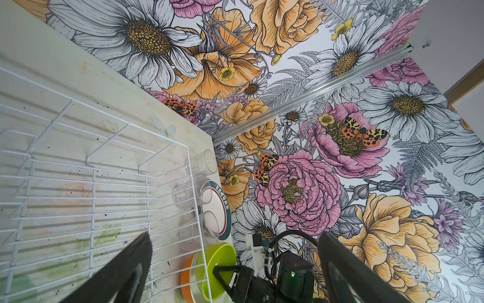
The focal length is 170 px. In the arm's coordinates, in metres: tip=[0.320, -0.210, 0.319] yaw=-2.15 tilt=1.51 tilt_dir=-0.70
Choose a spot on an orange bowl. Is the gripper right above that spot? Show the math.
Orange bowl: pixel (184, 278)
Spot straight below the gripper: below the image
Error right in the image: about 0.275 m
Error up in the image: about 0.120 m
Image right, in the arm's axes = (cos(yaw), sin(yaw)) = (cos(-2.15), sin(-2.15)) = (-0.547, -0.837)
Image up, in the arm's axes = (-sin(yaw), cos(yaw)) = (0.837, -0.547)
Move = error right * image right + error up * image up = 0.275 * (-0.547, -0.837) + 0.120 * (0.837, -0.547) = (-0.050, -0.296) m
Goal = tip + move = (0.320, -0.210) + (-0.050, -0.296) = (0.270, -0.506) m
Distance to move = sqrt((-0.050)^2 + (-0.296)^2) = 0.300 m
Lined up (within 0.02 m)? 0.300 >= 0.02, so no
